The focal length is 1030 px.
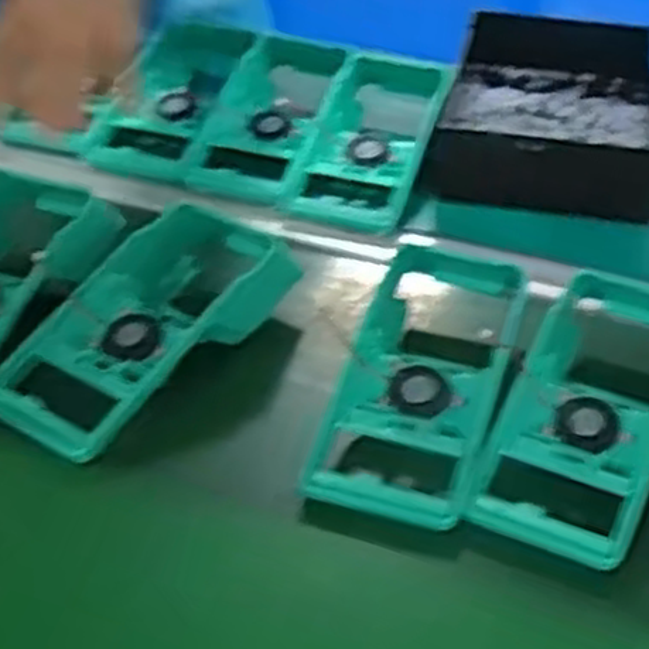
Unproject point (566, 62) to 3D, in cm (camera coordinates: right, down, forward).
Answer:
(21.1, -22.8, 89.6)

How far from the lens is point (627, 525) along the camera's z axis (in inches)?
18.42

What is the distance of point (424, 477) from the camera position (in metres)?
0.516

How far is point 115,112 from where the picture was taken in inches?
30.43

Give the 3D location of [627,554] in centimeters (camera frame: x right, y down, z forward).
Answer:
(14.0, 10.7, 46.2)

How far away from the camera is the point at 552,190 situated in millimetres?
728

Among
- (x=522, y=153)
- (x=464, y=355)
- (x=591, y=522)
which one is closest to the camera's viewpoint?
(x=591, y=522)

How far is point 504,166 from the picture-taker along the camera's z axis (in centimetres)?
72.0

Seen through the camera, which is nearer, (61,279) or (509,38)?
(61,279)

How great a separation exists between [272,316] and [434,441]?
0.146 meters

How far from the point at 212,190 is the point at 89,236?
0.602 feet

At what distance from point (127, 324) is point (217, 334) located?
4.9 cm

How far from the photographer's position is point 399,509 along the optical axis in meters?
0.487

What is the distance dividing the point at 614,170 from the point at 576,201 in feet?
0.113

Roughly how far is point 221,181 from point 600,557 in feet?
1.393

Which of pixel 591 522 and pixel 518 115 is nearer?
pixel 591 522

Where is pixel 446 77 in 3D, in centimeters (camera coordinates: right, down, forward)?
(9.1, -18.3, 77.1)

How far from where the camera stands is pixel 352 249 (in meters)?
0.703

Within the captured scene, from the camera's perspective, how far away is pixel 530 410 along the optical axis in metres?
0.522

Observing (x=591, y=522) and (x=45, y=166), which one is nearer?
(x=591, y=522)

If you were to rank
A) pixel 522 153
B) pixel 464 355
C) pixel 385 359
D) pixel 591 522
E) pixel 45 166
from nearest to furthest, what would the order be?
pixel 591 522 < pixel 385 359 < pixel 464 355 < pixel 522 153 < pixel 45 166

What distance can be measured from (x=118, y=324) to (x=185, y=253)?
0.255 ft

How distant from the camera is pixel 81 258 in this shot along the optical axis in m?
0.601
